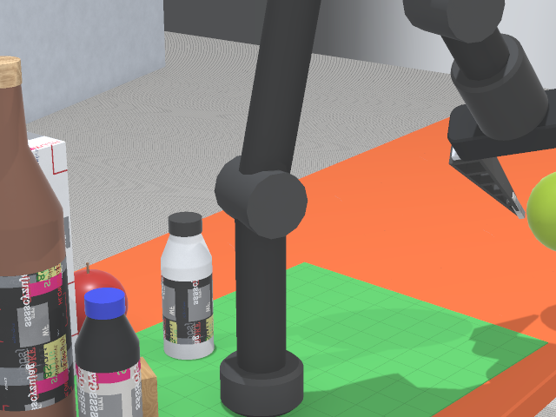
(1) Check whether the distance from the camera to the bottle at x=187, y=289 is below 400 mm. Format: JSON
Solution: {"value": false}
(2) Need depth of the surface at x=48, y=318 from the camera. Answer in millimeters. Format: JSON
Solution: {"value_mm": 885}
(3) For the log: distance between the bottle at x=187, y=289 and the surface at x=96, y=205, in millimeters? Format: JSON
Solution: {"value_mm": 3024}
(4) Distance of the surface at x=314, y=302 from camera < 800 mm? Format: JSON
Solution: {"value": false}
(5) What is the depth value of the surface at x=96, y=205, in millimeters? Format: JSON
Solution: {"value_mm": 4021}
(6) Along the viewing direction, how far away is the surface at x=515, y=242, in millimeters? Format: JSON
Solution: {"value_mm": 1348}
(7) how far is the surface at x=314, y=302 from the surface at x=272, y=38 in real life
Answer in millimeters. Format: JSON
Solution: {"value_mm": 372}
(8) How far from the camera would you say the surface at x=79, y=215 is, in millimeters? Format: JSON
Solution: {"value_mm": 3921}
